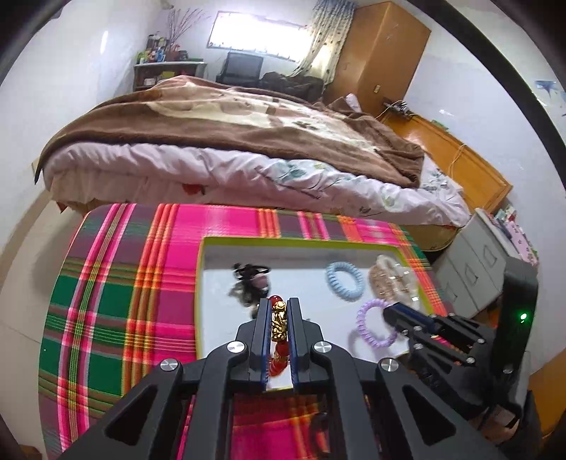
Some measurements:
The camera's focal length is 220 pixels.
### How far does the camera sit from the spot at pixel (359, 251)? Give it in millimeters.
286mm or so.

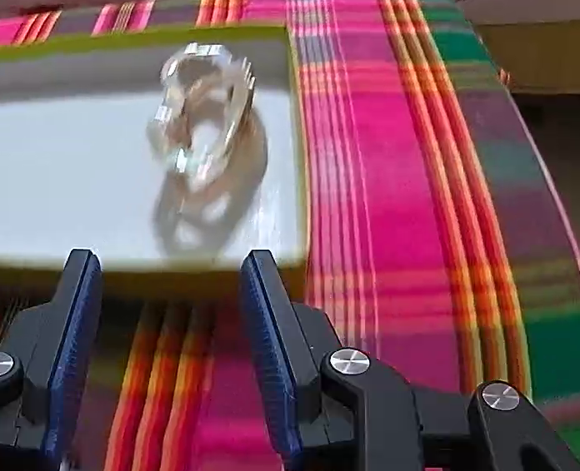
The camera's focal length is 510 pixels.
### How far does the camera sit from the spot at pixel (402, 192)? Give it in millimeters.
242mm or so.

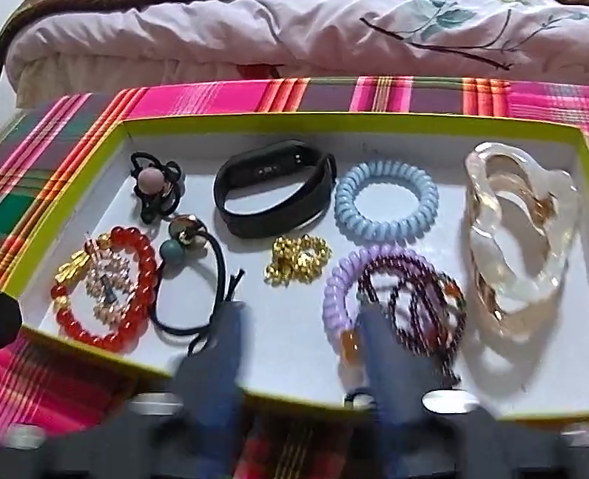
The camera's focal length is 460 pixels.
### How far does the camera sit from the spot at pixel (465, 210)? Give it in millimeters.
221mm or so.

